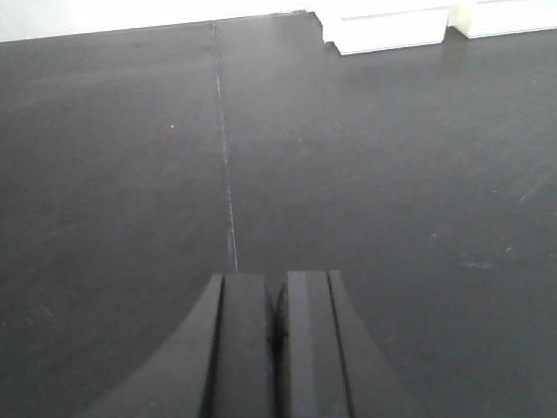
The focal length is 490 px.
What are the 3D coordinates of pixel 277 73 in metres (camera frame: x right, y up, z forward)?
(-0.001, 0.159, 0.574)

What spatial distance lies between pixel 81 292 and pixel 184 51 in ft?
1.385

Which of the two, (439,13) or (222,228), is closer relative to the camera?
(222,228)

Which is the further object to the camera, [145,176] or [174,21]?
[174,21]

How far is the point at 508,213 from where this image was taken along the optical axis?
0.352 meters

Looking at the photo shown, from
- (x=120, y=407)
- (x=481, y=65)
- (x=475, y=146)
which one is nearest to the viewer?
(x=120, y=407)

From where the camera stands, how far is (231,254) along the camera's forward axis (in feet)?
1.114

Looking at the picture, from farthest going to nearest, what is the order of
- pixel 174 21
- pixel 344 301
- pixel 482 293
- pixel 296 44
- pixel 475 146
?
pixel 174 21, pixel 296 44, pixel 475 146, pixel 482 293, pixel 344 301

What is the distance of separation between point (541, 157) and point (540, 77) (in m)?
0.158

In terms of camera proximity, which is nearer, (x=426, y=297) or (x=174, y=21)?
(x=426, y=297)

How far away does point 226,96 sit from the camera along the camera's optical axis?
1.754 feet

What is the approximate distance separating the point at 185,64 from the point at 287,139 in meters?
0.236

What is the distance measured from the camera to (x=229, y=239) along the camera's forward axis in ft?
1.155

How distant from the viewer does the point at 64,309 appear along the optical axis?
12.24 inches

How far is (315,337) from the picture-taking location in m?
0.090

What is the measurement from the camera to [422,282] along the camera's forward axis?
1.010ft

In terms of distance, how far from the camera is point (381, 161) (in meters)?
0.414

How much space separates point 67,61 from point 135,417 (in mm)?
673

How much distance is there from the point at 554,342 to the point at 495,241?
0.078 metres

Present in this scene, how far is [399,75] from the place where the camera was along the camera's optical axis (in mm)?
542

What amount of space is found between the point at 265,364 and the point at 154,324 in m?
0.227

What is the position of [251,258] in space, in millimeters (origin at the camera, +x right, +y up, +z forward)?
(-18, -33, 336)

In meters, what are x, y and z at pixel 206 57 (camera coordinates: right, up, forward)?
(-0.093, 0.195, 0.629)
